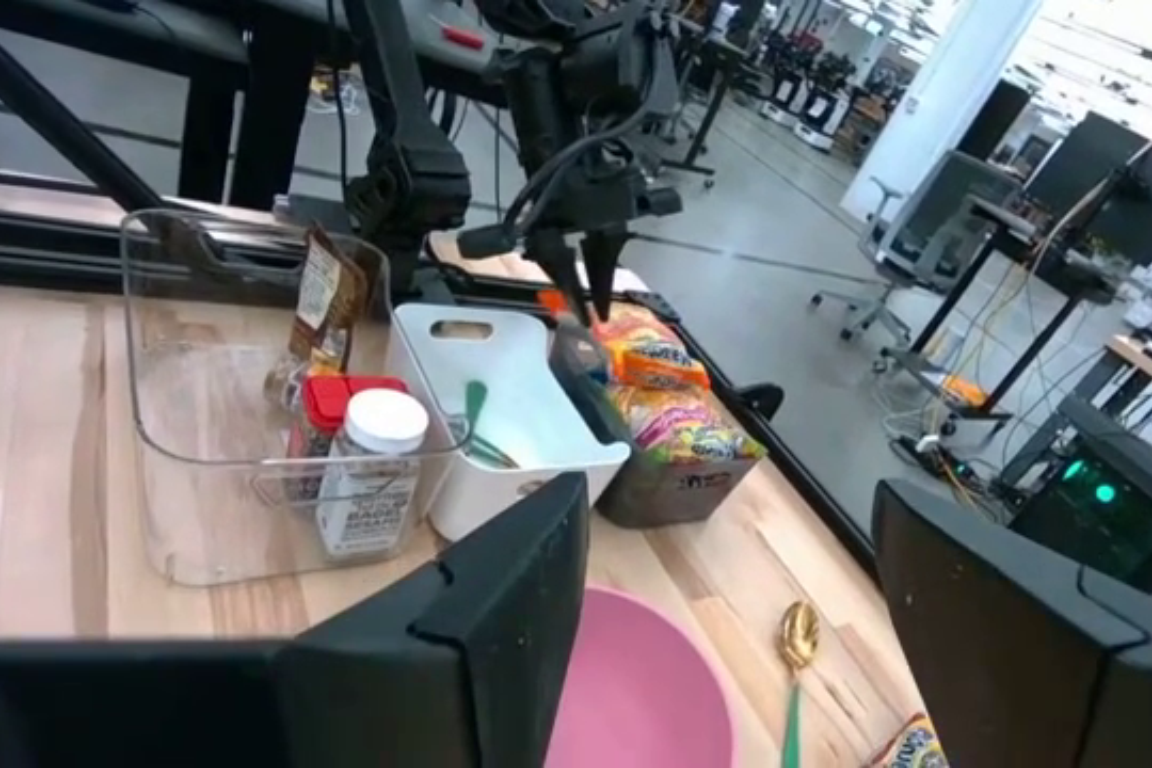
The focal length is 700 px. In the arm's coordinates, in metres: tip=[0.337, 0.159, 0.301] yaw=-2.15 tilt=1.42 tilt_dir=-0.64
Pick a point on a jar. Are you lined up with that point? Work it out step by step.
Jar: at (363, 515)
Going straight down, the gripper lands: below the picture
Offset right in the picture ≈ -0.102 m
Offset up in the picture ≈ 0.236 m
Picture right, in the arm's axes = (cos(yaw), sin(yaw)) = (cos(-2.15), sin(-2.15)) = (-0.547, -0.837)
Picture up, in the arm's axes = (-sin(yaw), cos(yaw)) = (0.837, -0.547)
Move = offset right × picture right + offset up × picture up = -0.102 × (-0.547, -0.837) + 0.236 × (0.837, -0.547) = (0.253, -0.044) m
New position = tip + move = (0.337, 0.159) + (0.253, -0.044) = (0.590, 0.115) m
Distance to move = √(0.253² + (-0.044)²) = 0.257 m
Lined up (within 0.02 m)? 0.257 ≥ 0.02, so no
